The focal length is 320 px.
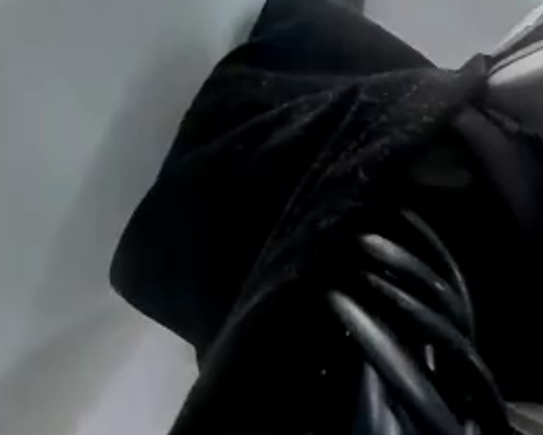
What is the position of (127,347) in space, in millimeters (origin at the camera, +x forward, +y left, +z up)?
(157, 73, -60)

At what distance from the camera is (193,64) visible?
6.88 inches

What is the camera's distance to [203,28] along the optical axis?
0.170 metres

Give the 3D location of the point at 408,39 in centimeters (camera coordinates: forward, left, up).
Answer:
(21.0, -9.2, 13.8)

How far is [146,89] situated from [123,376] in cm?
13.3

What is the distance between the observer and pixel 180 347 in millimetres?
150

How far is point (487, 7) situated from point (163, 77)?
0.208 meters

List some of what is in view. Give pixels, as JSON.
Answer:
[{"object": "black bag", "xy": [286, 193]}]

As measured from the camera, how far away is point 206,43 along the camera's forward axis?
175 mm

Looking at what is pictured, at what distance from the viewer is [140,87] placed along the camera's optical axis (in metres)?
0.155

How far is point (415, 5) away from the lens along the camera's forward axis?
19.5 cm

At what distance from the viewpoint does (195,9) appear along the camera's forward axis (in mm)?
159

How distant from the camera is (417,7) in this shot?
19.5 centimetres
